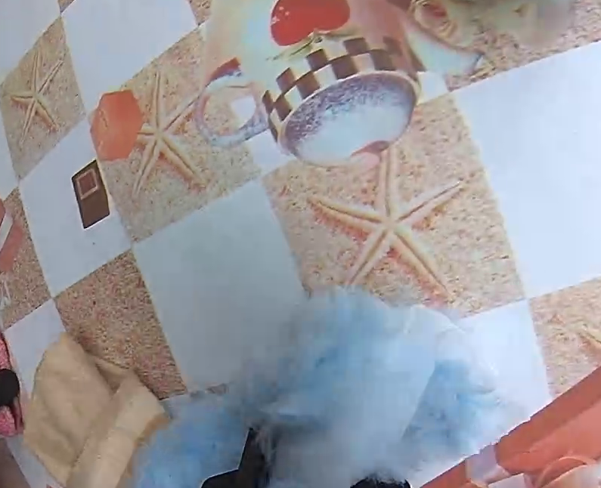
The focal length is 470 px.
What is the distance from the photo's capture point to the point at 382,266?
14.0 cm

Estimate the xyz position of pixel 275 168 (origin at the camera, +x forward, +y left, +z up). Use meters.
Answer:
(0.151, 0.008, 0.025)

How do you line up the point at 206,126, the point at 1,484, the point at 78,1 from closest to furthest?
the point at 206,126, the point at 78,1, the point at 1,484

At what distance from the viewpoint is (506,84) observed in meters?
0.118

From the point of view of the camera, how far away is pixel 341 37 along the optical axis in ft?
0.446

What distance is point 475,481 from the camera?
134mm

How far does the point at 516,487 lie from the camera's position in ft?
0.421

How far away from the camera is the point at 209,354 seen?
0.172m

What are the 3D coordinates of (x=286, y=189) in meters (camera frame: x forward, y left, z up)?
(0.151, 0.004, 0.018)

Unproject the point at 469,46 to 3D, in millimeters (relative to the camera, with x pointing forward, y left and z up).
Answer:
(121, -48, 59)

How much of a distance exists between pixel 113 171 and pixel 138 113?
0.087ft

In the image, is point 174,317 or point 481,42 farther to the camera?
point 174,317

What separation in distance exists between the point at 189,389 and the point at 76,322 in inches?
2.82

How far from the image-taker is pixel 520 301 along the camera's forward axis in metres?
0.124

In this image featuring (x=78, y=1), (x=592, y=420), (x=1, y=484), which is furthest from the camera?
(x=1, y=484)

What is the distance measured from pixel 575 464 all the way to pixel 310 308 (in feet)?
0.340

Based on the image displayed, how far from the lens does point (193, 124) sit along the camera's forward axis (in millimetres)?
162

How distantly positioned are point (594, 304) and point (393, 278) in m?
0.062

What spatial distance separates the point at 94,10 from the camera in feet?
0.581

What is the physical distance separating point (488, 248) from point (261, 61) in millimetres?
93

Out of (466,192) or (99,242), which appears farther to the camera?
(99,242)

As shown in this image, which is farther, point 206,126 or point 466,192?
point 206,126

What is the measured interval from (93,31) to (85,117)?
0.132 ft
